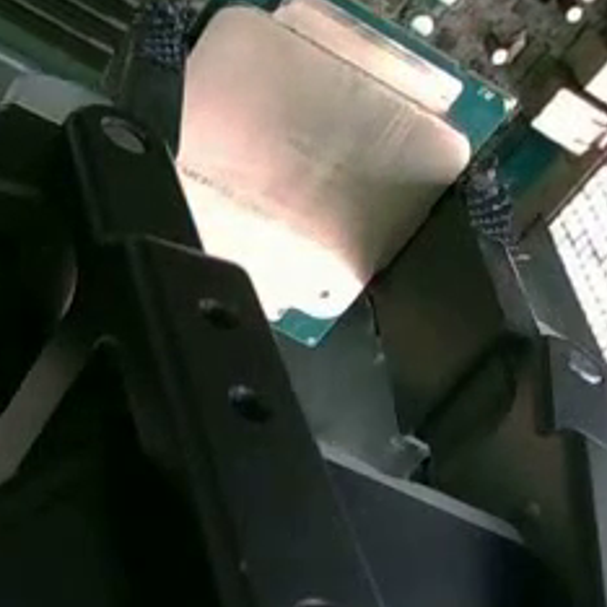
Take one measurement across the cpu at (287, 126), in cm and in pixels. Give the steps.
True size: about 4.2 cm
Opposite edges: (193, 48), (413, 230)
Size in pixels = sqrt((413 - 193)^2 + (230 - 48)^2) = 286 px
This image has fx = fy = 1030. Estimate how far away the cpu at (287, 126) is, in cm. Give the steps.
Depth = focal length * true size / size in pixels = 1030 * 4.2 / 286 = 15.1 cm
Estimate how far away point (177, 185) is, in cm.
10.5
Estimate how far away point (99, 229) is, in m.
0.094
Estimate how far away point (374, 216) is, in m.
0.151
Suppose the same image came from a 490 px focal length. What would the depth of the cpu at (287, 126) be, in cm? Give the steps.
Depth = focal length * true size / size in pixels = 490 * 4.2 / 286 = 7.2 cm
